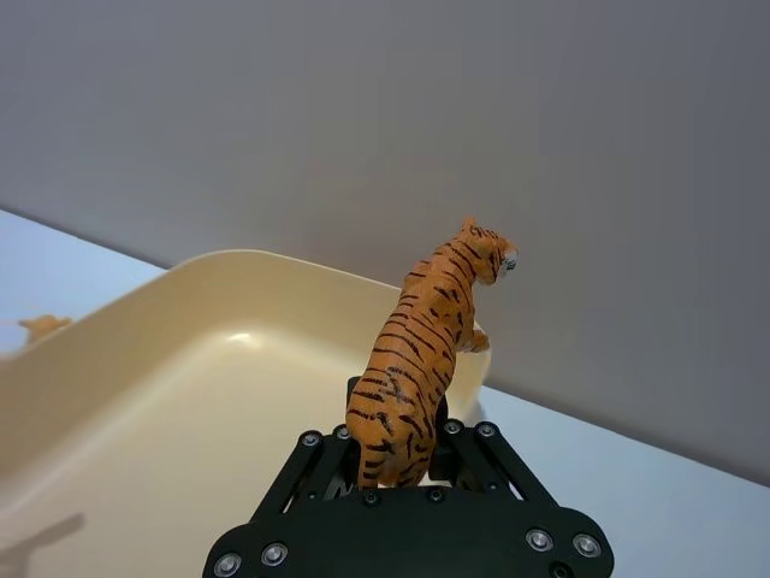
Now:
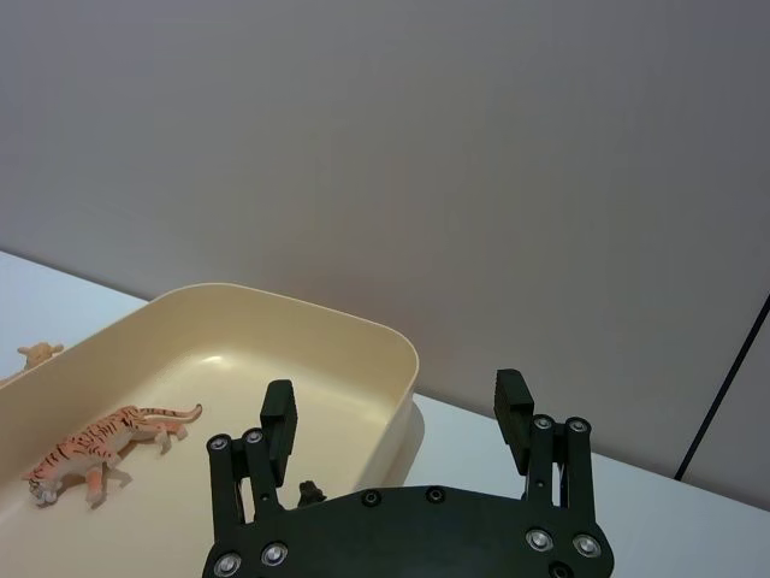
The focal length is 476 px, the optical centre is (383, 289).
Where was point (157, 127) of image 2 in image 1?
[175, 69]
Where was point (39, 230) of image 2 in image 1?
[51, 194]
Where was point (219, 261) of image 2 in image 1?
[246, 227]
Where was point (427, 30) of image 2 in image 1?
out of view
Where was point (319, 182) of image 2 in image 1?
[365, 130]
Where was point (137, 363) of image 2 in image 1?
[155, 339]
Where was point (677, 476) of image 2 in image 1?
out of view
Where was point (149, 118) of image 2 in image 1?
[166, 59]
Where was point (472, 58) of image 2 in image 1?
out of view
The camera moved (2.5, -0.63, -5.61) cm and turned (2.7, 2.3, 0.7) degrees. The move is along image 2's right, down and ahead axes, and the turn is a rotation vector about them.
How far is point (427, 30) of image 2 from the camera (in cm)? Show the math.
Same point in image 1: out of view, so can't triangulate
Depth by eye: about 28.9 cm
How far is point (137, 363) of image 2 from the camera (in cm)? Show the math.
Same point in image 1: (155, 339)
Lens distortion: small
Corrected for the turn = (155, 339) rotated by (-2.7, -2.3, -0.7) degrees = (130, 366)
Shift in x = 130 - 137 = -7 px, too small to triangulate
Depth by eye: about 41.0 cm
